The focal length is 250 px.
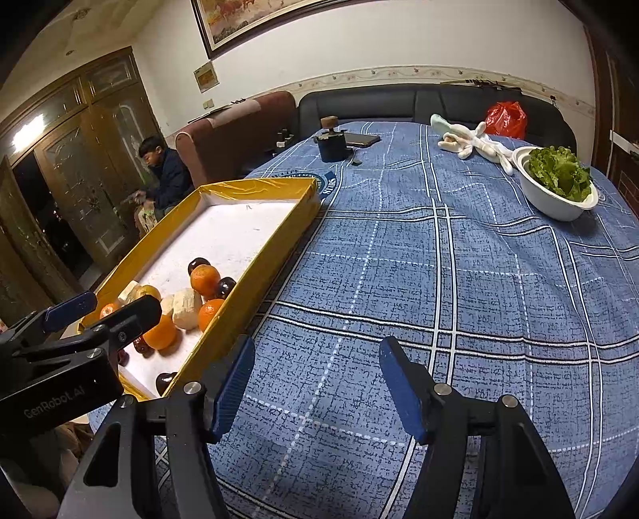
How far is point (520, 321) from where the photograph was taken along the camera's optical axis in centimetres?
14.4

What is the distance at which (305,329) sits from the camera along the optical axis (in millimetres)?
196

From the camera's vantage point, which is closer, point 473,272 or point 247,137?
point 473,272

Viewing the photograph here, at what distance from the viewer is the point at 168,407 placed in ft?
0.199

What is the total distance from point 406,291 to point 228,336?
151mm

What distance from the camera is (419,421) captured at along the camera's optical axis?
0.063 meters

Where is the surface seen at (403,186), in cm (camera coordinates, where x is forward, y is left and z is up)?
(32.0, -12.5, 12.9)

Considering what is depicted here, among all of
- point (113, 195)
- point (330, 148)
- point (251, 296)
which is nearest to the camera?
point (251, 296)

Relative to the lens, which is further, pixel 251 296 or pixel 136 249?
pixel 136 249

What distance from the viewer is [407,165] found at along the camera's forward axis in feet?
1.153

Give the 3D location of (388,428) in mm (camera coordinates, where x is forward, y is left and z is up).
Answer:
(126, -45, -94)

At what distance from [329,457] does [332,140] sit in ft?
1.584

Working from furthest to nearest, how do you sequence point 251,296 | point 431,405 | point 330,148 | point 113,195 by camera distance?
point 113,195
point 330,148
point 251,296
point 431,405

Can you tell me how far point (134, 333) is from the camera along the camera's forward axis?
0.319 ft

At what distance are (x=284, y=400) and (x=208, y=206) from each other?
0.368 m

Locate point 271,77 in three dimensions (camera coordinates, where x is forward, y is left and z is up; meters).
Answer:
(1.492, 0.358, 1.613)

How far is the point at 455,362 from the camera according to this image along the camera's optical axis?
5.65 inches

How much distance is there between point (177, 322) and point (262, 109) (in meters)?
1.641

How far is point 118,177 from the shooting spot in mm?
2047

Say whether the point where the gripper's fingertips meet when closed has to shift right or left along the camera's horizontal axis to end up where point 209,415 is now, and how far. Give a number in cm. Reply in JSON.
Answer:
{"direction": "left", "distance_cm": 3.5}

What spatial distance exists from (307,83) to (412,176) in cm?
172.7

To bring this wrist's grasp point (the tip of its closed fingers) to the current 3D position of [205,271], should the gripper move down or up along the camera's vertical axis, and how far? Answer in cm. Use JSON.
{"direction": "up", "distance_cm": 4.1}

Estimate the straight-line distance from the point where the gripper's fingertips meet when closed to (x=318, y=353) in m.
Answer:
0.052

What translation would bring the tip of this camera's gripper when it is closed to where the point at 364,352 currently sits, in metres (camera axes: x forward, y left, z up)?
(0.039, -0.034, -0.019)

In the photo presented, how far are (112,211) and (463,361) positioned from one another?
10.854 ft

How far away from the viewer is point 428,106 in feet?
3.368

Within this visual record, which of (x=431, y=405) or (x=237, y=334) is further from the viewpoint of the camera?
(x=237, y=334)
